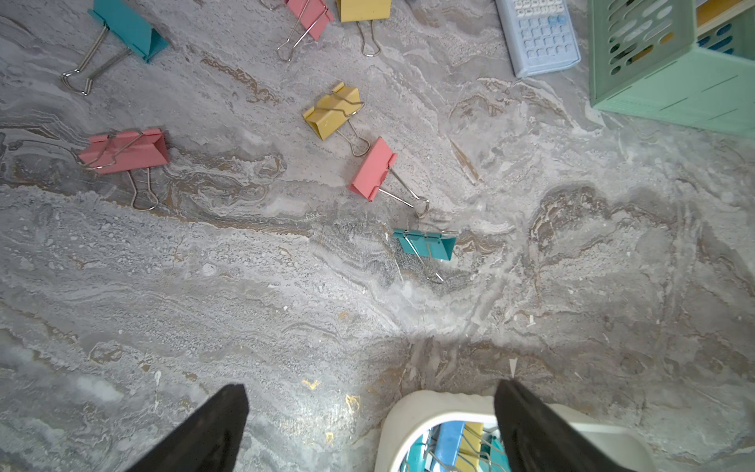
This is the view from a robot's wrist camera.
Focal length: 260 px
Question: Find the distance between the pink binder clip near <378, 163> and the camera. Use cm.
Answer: ~24.3 centimeters

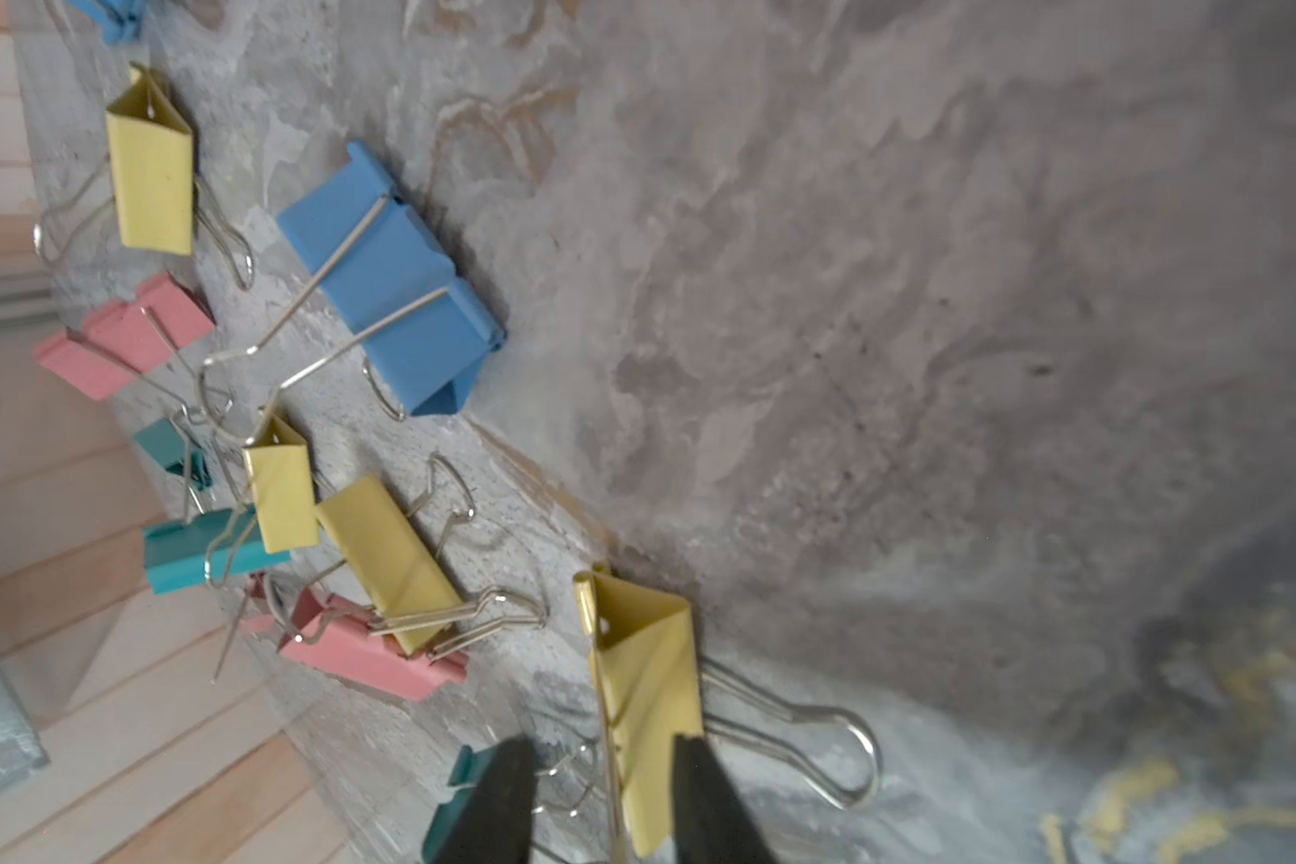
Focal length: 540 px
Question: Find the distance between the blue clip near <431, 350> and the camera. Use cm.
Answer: ~10.9 centimeters

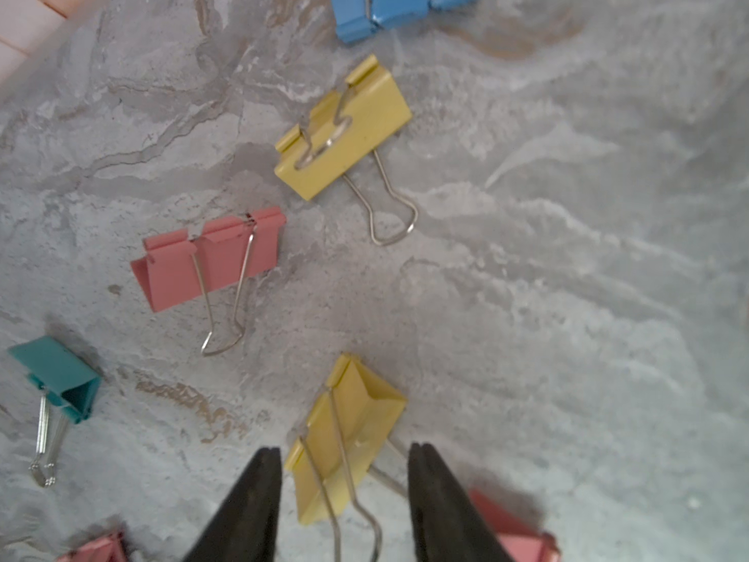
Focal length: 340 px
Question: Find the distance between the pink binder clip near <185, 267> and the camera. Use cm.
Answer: ~11.5 centimeters

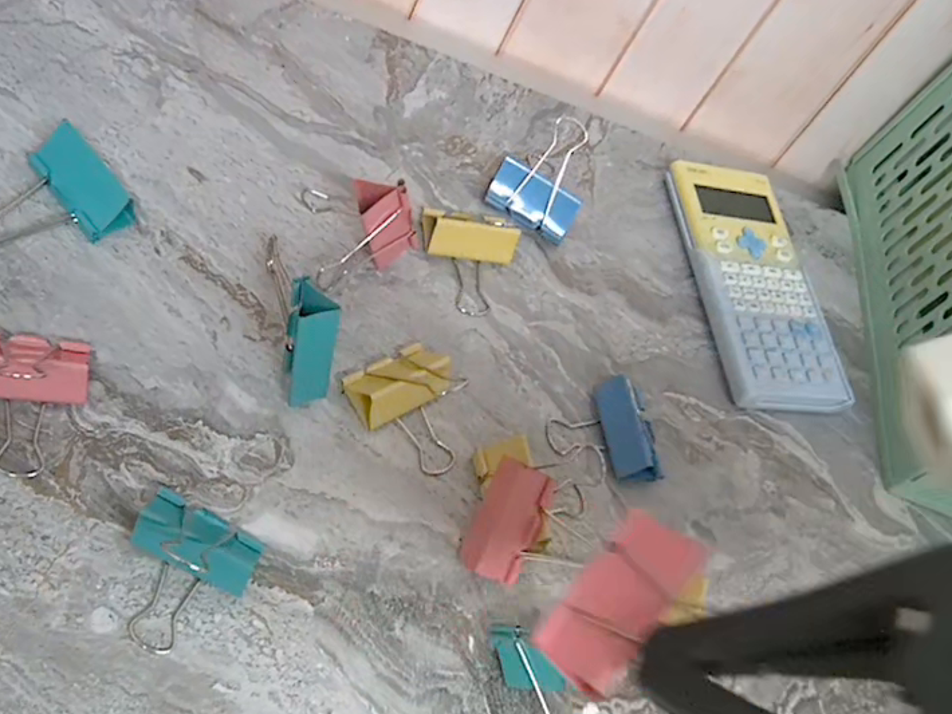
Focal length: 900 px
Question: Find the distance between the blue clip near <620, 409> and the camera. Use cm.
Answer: ~46.6 centimeters

